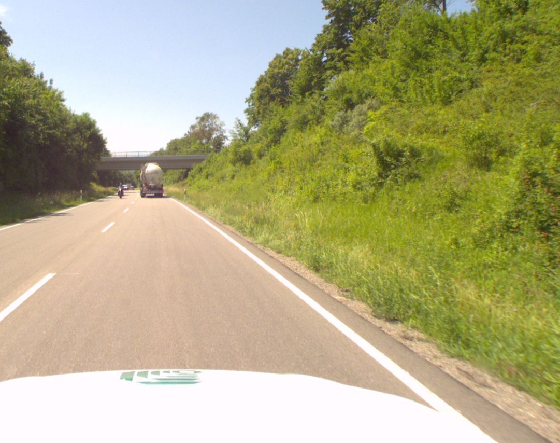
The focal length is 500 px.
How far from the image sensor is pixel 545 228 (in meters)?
10.9

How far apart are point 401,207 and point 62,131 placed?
126 ft

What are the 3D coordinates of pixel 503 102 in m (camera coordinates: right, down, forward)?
(7.61, -4.26, 20.22)

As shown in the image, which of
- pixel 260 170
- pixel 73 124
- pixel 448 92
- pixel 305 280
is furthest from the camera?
pixel 73 124

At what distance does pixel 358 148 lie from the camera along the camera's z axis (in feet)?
82.9

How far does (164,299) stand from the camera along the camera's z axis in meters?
6.51

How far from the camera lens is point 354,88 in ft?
118

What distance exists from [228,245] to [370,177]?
892 cm

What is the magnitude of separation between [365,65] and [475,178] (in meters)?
29.3

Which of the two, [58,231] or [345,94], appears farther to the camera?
[345,94]

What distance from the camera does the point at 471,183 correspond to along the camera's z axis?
14.5 m

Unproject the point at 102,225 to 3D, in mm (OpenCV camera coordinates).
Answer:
(-6756, 191, 18211)

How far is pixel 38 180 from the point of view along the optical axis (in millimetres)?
40948

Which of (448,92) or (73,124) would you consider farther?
(73,124)

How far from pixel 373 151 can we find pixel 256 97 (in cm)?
5229

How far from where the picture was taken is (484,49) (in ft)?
83.9

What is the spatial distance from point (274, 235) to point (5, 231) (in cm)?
909

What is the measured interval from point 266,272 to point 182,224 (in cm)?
1038

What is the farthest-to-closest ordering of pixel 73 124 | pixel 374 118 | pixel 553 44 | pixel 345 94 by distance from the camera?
pixel 73 124, pixel 345 94, pixel 374 118, pixel 553 44

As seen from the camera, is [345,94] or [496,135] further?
[345,94]

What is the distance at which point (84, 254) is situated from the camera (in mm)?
10410

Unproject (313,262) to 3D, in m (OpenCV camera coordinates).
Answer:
(0.49, 0.72, 9.73)

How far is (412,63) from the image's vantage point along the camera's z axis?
1169 inches
